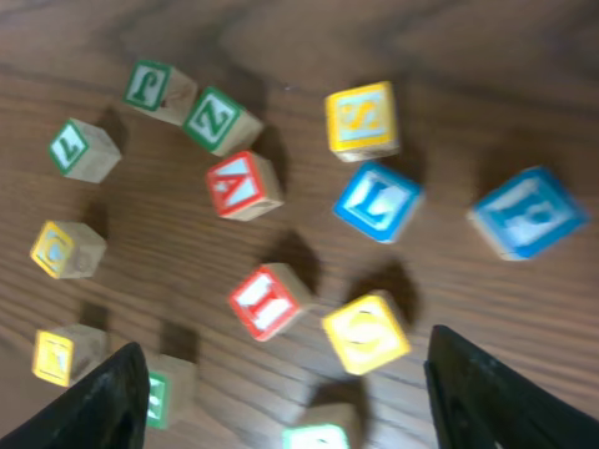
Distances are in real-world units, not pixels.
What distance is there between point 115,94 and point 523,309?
0.967 ft

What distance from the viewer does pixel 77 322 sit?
11.30 inches

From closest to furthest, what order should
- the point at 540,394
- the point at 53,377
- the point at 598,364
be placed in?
the point at 540,394
the point at 598,364
the point at 53,377

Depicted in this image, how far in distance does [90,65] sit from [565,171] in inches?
12.62

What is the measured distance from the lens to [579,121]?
0.199 metres

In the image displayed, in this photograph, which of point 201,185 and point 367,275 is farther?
point 201,185

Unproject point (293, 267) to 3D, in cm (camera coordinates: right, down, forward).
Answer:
(-0.4, 2.5, 23.8)

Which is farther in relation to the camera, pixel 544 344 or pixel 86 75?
pixel 86 75

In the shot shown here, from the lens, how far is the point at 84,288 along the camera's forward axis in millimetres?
287

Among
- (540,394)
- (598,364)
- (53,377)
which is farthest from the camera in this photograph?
(53,377)

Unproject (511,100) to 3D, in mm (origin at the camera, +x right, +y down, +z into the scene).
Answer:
(106, -63, 209)

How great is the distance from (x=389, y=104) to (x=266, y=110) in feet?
0.275

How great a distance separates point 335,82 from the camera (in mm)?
238

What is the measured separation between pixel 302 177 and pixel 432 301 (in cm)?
9.9

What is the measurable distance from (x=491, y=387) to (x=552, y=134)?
0.175m

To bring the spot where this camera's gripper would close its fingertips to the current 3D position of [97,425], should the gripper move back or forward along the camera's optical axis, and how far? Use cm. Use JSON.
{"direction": "back", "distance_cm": 2.6}

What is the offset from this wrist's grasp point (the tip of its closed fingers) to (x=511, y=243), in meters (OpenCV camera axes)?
(0.096, -0.026, 0.082)

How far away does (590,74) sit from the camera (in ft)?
0.653

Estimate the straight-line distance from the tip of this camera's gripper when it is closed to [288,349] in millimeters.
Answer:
146

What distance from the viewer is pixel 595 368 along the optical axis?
7.49 inches

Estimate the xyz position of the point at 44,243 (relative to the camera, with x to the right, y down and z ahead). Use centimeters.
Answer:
(-17.3, 1.3, 26.3)

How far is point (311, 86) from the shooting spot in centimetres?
24.3

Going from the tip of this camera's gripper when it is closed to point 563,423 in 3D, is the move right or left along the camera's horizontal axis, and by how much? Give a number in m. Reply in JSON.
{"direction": "right", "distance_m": 0.042}

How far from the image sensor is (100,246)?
0.910ft

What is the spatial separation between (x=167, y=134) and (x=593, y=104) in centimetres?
24.1

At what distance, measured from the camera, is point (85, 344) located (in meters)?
0.262

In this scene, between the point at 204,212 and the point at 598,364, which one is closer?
the point at 598,364
